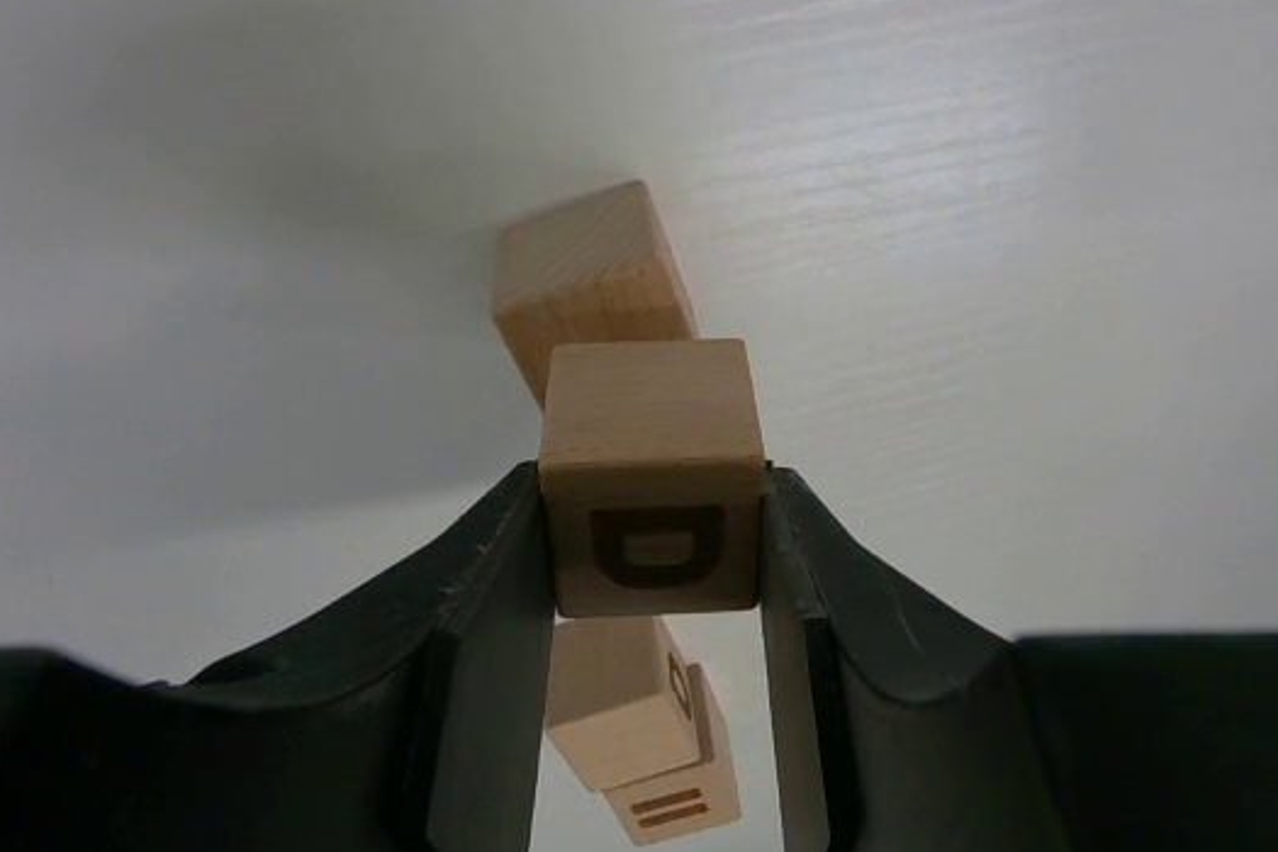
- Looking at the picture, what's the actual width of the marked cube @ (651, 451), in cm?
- 3.0 centimetres
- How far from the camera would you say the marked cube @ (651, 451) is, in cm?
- 12.8 centimetres
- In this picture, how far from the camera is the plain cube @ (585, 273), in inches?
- 6.1 inches
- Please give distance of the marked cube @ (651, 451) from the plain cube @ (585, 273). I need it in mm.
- 39 millimetres
